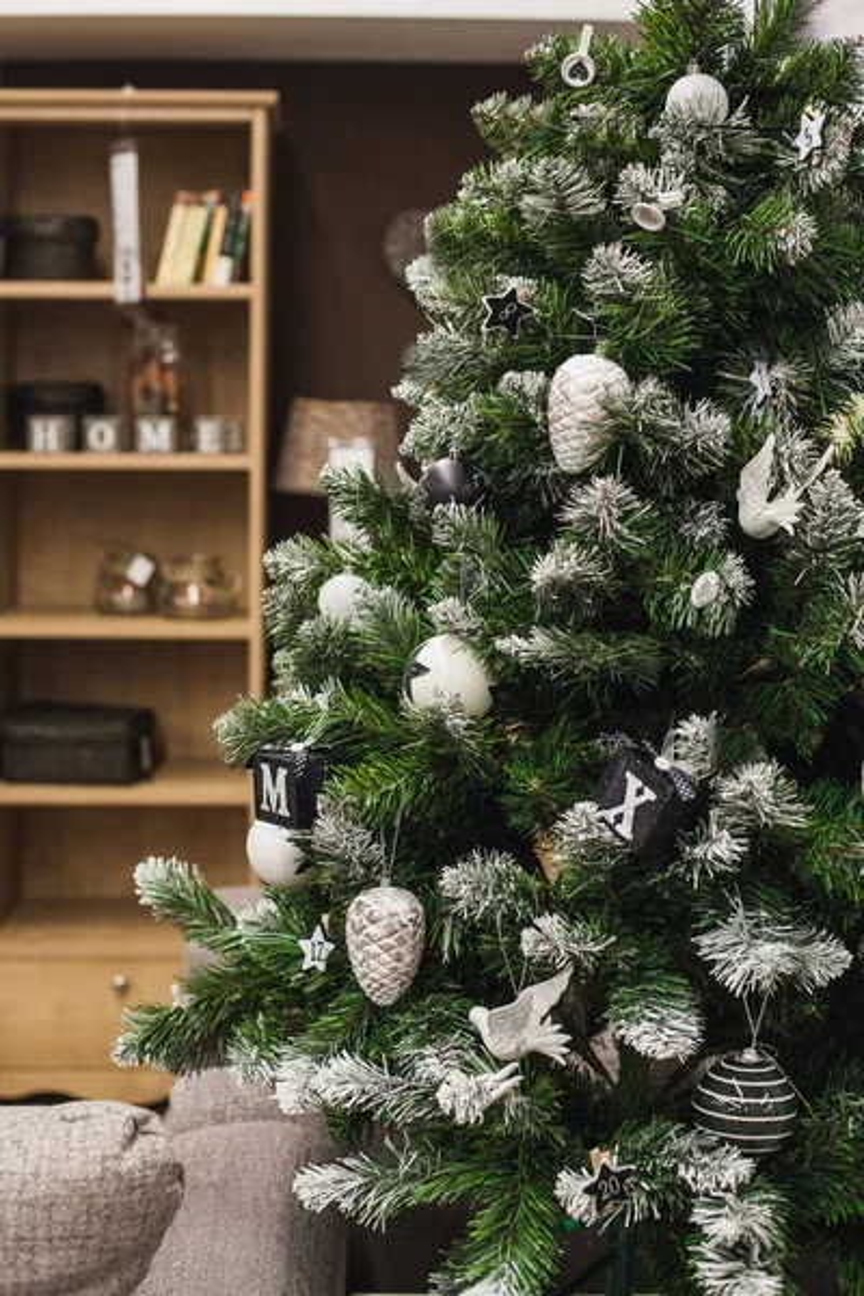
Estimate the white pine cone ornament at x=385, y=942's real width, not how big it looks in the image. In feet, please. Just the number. 0.2
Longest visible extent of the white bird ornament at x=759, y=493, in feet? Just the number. 0.3
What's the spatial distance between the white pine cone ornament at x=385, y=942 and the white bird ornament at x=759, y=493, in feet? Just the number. 1.4
